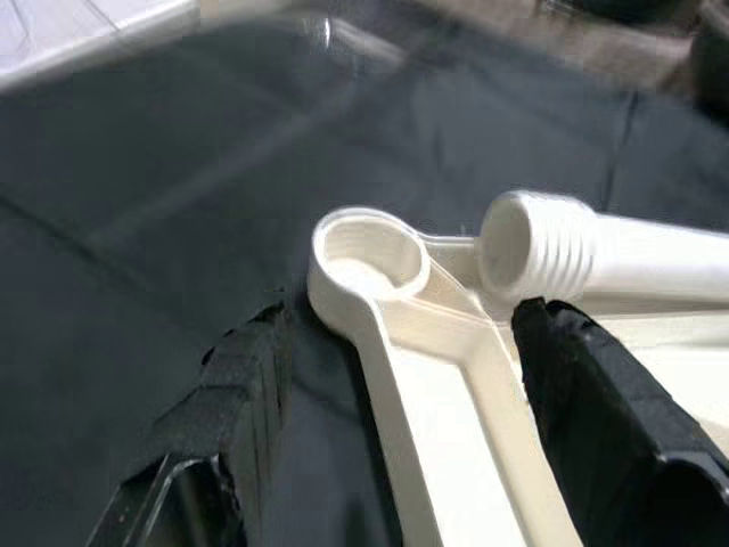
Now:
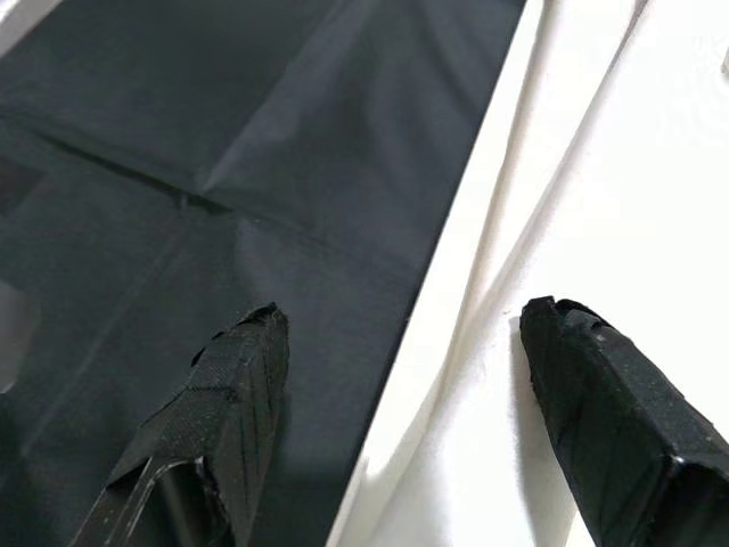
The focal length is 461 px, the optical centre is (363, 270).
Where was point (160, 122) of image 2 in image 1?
[85, 185]
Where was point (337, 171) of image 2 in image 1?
[227, 257]
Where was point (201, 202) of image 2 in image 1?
[96, 253]
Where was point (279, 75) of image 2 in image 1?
[204, 178]
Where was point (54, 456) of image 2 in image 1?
out of view
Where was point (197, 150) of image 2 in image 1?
[110, 214]
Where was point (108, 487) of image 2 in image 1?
on the gripper
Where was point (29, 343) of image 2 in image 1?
out of view
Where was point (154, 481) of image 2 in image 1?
on the gripper
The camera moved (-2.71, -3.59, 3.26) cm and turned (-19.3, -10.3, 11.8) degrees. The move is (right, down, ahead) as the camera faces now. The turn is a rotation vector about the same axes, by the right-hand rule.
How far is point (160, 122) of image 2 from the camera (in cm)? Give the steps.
Same point in image 1: (85, 185)
Lens distortion: small
Without the rotation = (85, 185) rotated by (19.3, 10.3, -11.8) degrees = (140, 79)
Parallax in y = 79 − 122 = -43 px
Pixels from centre = 79 − 270 = -191 px
Depth = (focal length × move down − pixels from centre × move ahead) / parallax = (461 × (-3.59) − (-191) × 3.26) / (-43) = (-1654.99 − (-622.66)) / (-43) = -1032.33 / (-43) = 24.0 cm
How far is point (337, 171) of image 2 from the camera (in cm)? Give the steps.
Same point in image 1: (227, 257)
Lens distortion: small
Without the rotation = (227, 257) rotated by (19.3, 10.3, -11.8) degrees = (292, 119)
Parallax in y = 119 − 171 = -52 px
Pixels from centre = 119 − 270 = -151 px
Depth = (focal length × move down − pixels from centre × move ahead) / parallax = (461 × (-3.59) − (-151) × 3.26) / (-52) = (-1654.99 − (-492.26)) / (-52) = -1162.73 / (-52) = 22.4 cm
